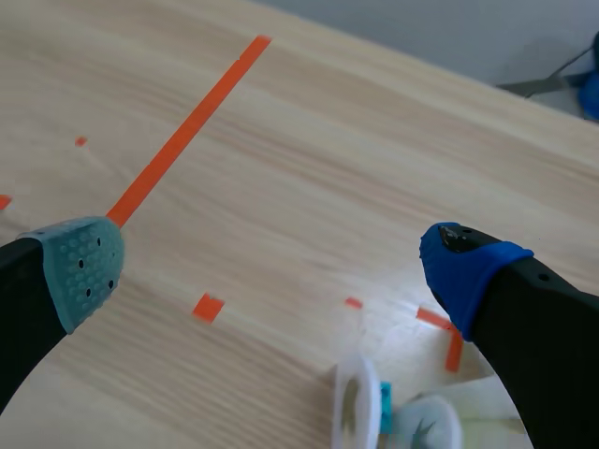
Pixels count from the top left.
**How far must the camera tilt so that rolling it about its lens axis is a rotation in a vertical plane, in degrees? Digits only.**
63

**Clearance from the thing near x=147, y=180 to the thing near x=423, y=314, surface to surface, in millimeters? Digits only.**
265

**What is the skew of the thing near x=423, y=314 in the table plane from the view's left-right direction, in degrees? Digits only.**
22

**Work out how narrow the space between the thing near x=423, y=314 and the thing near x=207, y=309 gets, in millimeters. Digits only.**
163

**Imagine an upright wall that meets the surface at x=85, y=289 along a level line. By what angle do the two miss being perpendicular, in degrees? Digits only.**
81

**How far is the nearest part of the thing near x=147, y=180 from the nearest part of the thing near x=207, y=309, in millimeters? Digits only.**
101

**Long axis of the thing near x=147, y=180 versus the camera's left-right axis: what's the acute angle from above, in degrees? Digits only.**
65

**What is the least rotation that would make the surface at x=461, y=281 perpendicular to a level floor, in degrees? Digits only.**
7

